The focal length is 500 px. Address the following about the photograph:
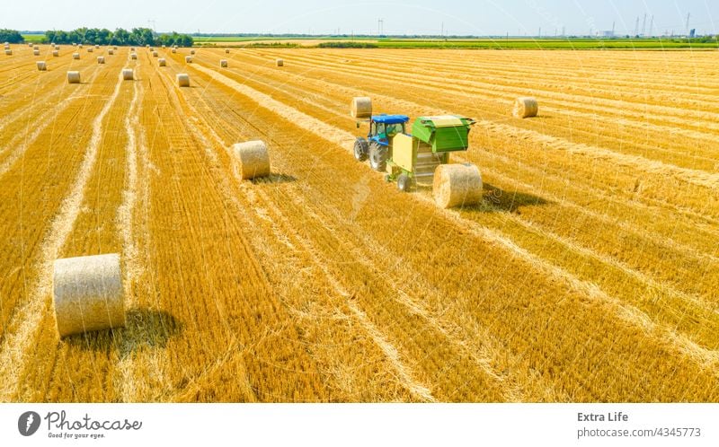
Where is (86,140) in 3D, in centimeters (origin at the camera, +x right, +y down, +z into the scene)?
(-1055, -321, 1917)

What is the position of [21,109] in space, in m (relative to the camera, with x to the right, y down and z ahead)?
(-17.09, -5.74, 25.05)

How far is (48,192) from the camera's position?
1314 centimetres

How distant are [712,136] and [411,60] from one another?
40.1 metres

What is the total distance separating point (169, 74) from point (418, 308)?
42195mm

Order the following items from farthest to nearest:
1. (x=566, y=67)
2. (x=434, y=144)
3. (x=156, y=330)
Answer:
(x=566, y=67)
(x=434, y=144)
(x=156, y=330)

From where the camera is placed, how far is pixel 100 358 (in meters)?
6.58

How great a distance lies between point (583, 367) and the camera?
6441mm

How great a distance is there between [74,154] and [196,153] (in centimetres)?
407

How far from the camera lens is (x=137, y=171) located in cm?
1523

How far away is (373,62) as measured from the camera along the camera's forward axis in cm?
5434

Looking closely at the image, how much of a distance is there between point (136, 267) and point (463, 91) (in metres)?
27.5

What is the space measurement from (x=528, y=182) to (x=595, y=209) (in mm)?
2548

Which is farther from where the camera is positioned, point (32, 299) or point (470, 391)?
point (32, 299)

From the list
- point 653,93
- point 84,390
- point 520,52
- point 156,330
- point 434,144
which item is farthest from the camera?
point 520,52

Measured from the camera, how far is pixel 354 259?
9.61 metres

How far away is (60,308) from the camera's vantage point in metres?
6.79

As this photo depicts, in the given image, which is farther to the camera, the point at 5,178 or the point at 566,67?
the point at 566,67

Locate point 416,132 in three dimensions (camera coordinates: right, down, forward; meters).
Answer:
(1.50, -2.39, 12.99)

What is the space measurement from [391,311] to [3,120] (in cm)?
2283

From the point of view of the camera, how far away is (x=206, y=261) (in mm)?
9422

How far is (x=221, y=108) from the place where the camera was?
2708 cm

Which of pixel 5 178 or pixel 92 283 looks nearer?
pixel 92 283
